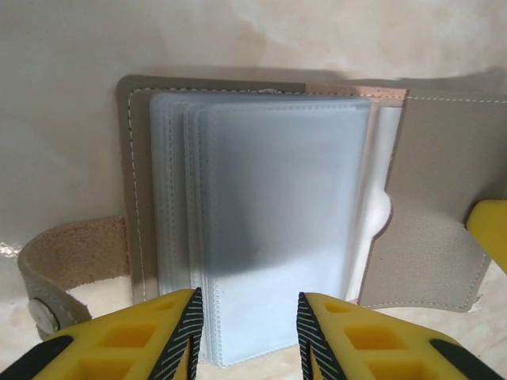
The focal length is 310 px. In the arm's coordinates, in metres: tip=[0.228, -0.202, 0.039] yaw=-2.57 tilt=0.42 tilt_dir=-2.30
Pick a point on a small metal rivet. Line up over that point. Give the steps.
Small metal rivet: at (41, 313)
Where the gripper would land: (238, 285)
Offset right in the image: about -0.056 m
Offset up in the image: about 0.003 m
Image right, in the arm's axes = (cos(yaw), sin(yaw)) = (cos(-2.57), sin(-2.57)) = (-0.841, -0.541)
Image up, in the arm's axes = (-sin(yaw), cos(yaw)) = (0.541, -0.841)
Move = offset right * image right + offset up * image up = -0.056 * (-0.841, -0.541) + 0.003 * (0.541, -0.841) = (0.049, 0.028) m
Goal = tip + move = (0.228, -0.202) + (0.049, 0.028) = (0.277, -0.174) m
Length of the move = sqrt(0.049^2 + 0.028^2) = 0.056 m
Lined up before the move (within 0.02 m)? 0.056 >= 0.02, so no
